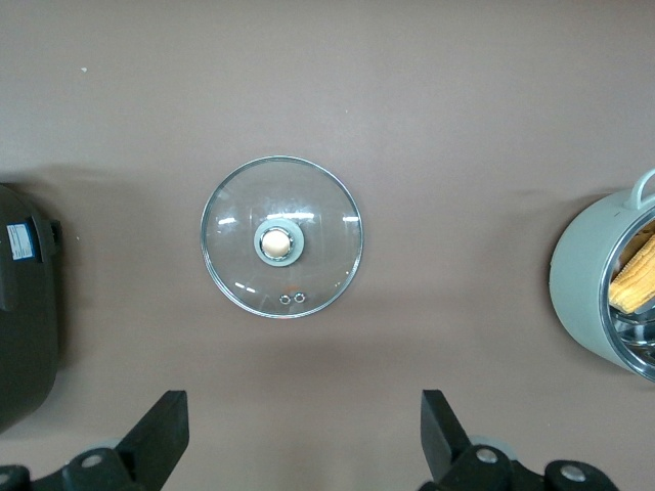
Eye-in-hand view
Teleop here, how wide is the lid so I can set the jaws? Give it in m.
0.239 m
the lid or the pot nearer to camera
the pot
What is the distance between the corn at (634,278) and the pot at (583,287), measured point to point? Give it in m.
0.082 m
Quick one: depth of the corn? Give it in m.
0.510 m
